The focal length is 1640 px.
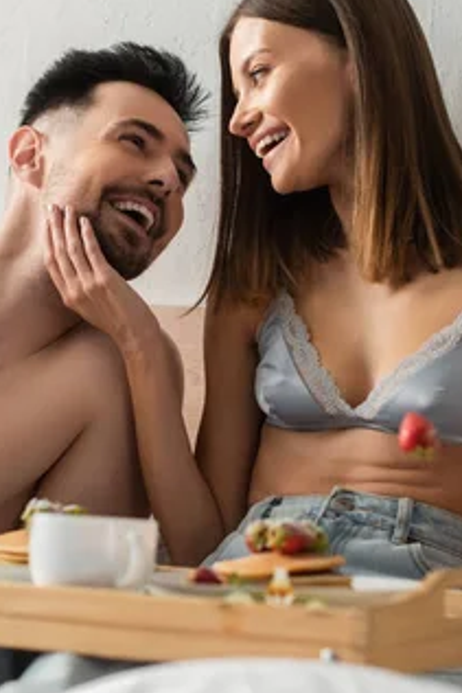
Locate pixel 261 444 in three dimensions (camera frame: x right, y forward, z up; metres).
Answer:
(0.04, 2.03, -0.12)

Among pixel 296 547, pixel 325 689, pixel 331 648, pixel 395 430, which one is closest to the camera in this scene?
pixel 325 689

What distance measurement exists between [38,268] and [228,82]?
344mm

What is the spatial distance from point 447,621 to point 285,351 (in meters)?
0.70

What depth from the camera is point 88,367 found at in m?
2.07

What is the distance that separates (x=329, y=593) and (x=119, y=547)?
0.17 m

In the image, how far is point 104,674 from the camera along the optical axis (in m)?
1.41

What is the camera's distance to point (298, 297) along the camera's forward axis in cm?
203

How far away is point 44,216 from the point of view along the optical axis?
213 cm

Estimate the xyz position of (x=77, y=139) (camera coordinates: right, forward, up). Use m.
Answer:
(-0.20, 2.13, 0.27)

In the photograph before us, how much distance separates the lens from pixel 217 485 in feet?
6.71

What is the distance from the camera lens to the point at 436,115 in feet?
6.54

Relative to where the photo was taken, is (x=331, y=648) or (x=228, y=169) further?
(x=228, y=169)

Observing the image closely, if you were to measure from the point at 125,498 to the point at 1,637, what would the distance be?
75 cm

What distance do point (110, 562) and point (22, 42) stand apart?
4.56 feet

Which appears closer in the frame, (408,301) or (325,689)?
(325,689)

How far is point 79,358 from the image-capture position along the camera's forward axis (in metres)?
2.08

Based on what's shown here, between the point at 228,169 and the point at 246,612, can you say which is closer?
the point at 246,612

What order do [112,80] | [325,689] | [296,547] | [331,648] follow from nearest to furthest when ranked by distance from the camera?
[325,689] → [331,648] → [296,547] → [112,80]

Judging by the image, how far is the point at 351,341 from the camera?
1.93m

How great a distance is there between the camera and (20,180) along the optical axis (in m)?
2.20

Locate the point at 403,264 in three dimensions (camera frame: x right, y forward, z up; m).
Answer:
(0.20, 1.93, 0.10)

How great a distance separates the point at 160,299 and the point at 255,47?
54cm
